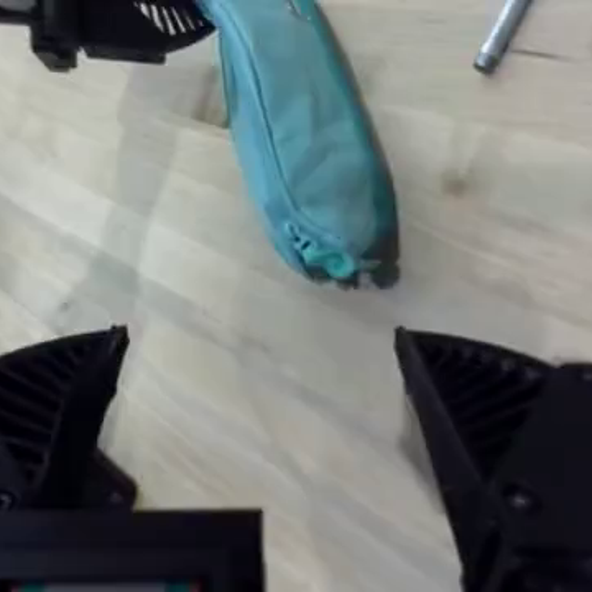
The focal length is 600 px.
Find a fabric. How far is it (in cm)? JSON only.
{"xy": [308, 155], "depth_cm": 33.6}
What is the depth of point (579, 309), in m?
0.314
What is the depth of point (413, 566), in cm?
34.7
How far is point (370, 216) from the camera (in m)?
0.348
